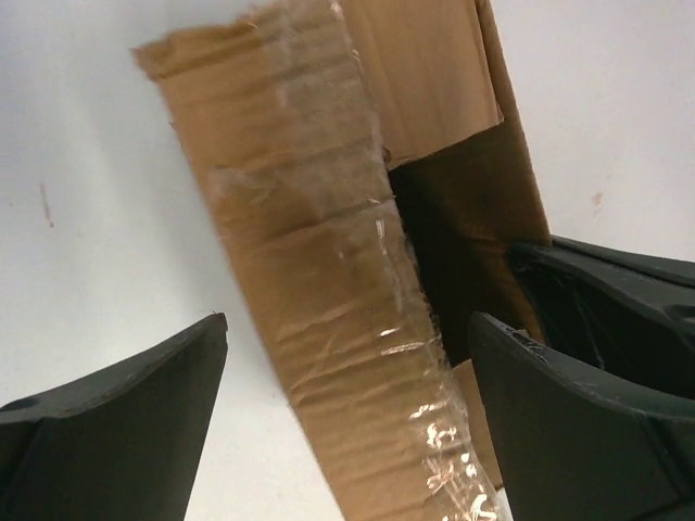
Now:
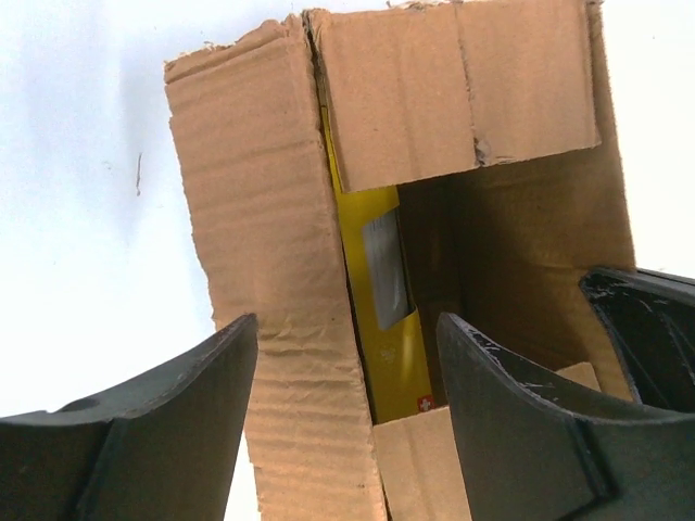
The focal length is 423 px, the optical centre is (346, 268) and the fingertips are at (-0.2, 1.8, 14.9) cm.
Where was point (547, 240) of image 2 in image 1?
[471, 214]
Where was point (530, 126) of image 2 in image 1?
[429, 118]
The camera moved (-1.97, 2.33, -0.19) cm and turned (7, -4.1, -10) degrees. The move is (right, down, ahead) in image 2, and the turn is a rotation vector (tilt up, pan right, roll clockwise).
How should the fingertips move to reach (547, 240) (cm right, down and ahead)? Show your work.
Same point in image 1: (471, 214)
Lens distortion: small
Corrected for the turn = (471, 214) rotated by (-7, 4.1, 10) degrees = (507, 291)
Disparity in y = 291 - 240 = 51 px
Pixels from centre = 291 - 268 = 23 px
Depth = (focal length · move down - pixels from centre · move ahead) / disparity = (423 · 2.33 - 23 · (-0.19)) / 51 = (985.59 - (-4.37)) / 51 = 989.96 / 51 = 19.4 cm
Right of the camera = (x - centre x) · depth / focal length = (547 - 346) · 19.4 / 423 = 9.2 cm
Down from the camera = (y - centre y) · depth / focal length = (240 - 268) · 19.4 / 423 = -1.3 cm
Offset = (right, down, depth) - fingertips = (9.2, -1.3, 19.4) - (-0.2, 1.8, 14.9) = (9.4, -3.1, 4.5) cm
Between the fingers? no
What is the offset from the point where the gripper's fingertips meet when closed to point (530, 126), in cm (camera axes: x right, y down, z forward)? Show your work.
Same point in image 1: (429, 118)
Lens distortion: small
Corrected for the turn = (429, 118) rotated by (-7, 4.1, 10) degrees = (478, 190)
Disparity in y = 190 - 126 = 64 px
Pixels from centre = 190 - 268 = -78 px
Depth = (focal length · move down - pixels from centre · move ahead) / disparity = (423 · 2.33 - (-78) · (-0.19)) / 64 = (985.59 - 14.82) / 64 = 970.77 / 64 = 15.2 cm
Right of the camera = (x - centre x) · depth / focal length = (530 - 346) · 15.2 / 423 = 6.6 cm
Down from the camera = (y - centre y) · depth / focal length = (126 - 268) · 15.2 / 423 = -5.1 cm
Offset = (right, down, depth) - fingertips = (6.6, -5.1, 15.2) - (-0.2, 1.8, 14.9) = (6.8, -6.9, 0.3) cm
Between the fingers? no
